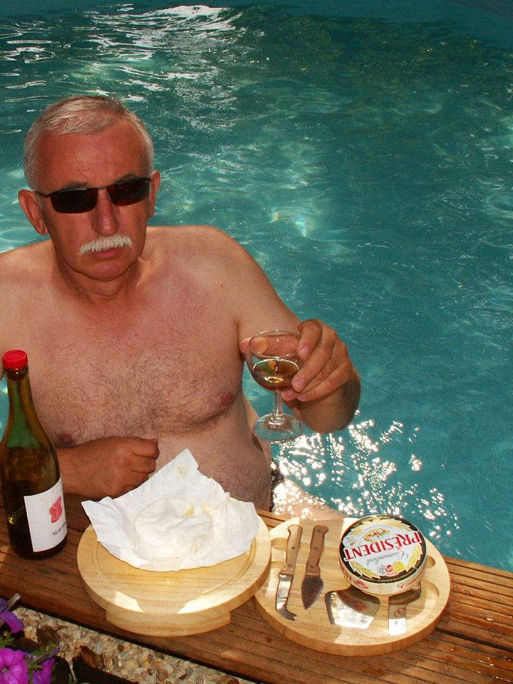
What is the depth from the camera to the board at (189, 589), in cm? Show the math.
Edges: (77, 568), (270, 559)
Physical size parallel to the image plane ≈ 25.2 cm
Apparent size = √((270 − 77)² + (568 − 559)²) = 193 px
Focal length ≈ 920 px
Depth = focal length × physical size / apparent size = 920 × 25.2 / 193 = 120.1 cm
